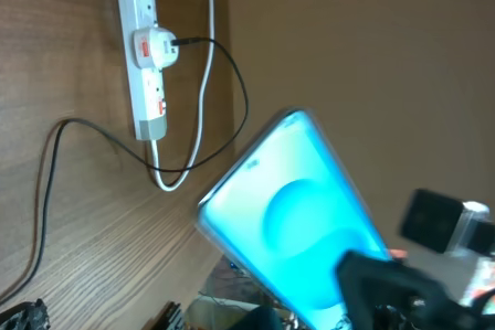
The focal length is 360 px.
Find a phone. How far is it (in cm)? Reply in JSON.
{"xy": [283, 215], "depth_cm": 18.0}
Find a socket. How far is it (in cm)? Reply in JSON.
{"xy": [130, 12], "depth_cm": 45.9}
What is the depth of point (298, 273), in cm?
19.7
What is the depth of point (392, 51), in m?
0.728
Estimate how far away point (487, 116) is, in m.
0.711
